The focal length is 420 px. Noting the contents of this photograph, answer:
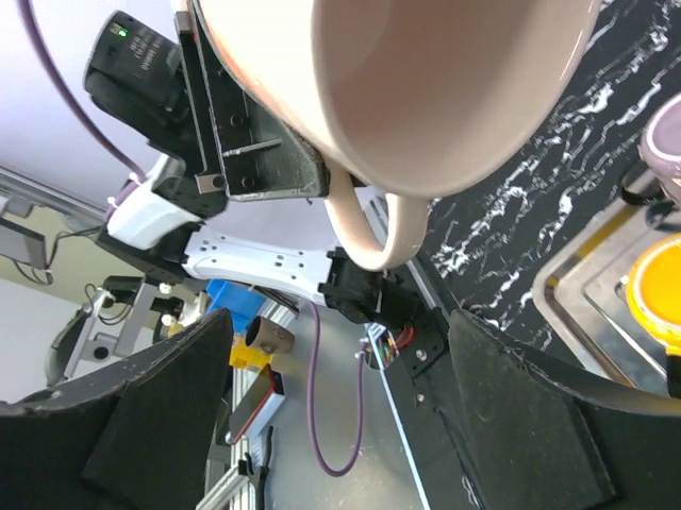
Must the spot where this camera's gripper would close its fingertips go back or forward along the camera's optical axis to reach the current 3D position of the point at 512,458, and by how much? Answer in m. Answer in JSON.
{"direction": "back", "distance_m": 0.062}

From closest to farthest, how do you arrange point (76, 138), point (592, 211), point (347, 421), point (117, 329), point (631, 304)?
point (631, 304), point (592, 211), point (347, 421), point (76, 138), point (117, 329)

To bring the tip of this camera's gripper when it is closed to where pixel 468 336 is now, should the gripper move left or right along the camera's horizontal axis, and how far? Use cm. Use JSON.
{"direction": "right", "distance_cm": 3.7}

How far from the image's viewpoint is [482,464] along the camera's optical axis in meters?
0.107

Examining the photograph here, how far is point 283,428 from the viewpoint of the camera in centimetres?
75.8

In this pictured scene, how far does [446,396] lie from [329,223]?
465 millimetres

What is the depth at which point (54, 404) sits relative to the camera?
0.064 m

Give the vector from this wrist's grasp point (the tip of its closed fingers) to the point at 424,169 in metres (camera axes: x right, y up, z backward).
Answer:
(0.023, 0.043, 0.038)

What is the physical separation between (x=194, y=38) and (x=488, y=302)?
42.5 centimetres

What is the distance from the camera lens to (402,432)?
0.524m

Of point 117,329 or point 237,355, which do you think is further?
point 237,355

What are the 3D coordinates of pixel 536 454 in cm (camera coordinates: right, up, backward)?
(3.6, -3.6, -7.6)

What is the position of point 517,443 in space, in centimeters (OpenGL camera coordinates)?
(3.5, -3.8, -8.4)

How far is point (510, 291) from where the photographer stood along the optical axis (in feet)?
1.597

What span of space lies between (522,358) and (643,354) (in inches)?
13.33

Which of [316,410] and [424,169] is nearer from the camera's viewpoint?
[424,169]

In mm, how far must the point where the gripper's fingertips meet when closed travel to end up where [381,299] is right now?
413

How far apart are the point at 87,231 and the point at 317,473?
58.9cm

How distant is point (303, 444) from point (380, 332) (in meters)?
0.233

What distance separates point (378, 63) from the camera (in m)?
0.140

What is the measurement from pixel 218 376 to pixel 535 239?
0.452m

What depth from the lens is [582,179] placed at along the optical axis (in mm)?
470

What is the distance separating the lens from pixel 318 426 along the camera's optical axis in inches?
26.59

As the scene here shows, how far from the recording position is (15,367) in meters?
2.053

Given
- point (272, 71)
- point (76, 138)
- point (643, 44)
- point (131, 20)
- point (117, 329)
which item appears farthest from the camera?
point (117, 329)

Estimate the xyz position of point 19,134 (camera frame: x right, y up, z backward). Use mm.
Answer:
(-521, 201, -660)
